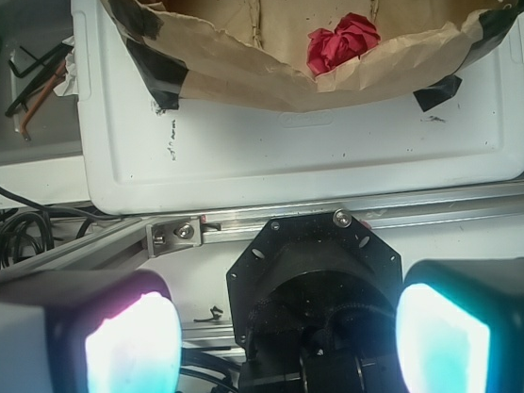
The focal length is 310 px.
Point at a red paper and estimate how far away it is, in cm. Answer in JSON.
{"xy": [340, 42], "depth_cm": 24.0}
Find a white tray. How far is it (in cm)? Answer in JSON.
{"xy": [301, 152], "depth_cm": 28.3}
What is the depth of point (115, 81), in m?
0.286
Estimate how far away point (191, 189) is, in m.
0.293
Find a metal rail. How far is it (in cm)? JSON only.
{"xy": [244, 222], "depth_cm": 29.6}
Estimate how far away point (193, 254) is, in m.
0.314
